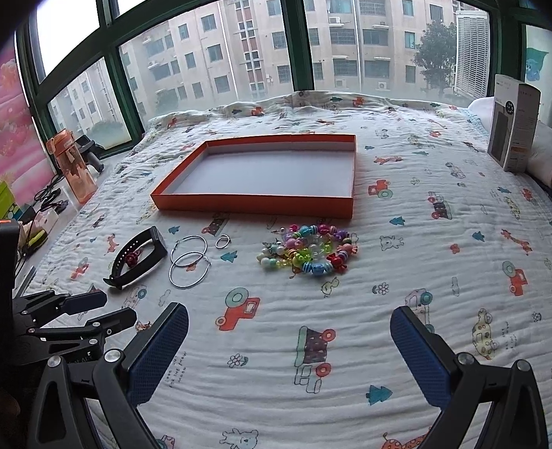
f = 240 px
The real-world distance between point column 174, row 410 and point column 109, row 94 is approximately 99 centimetres.
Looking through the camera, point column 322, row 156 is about 40 centimetres away.
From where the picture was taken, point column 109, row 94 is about 66 centimetres away.
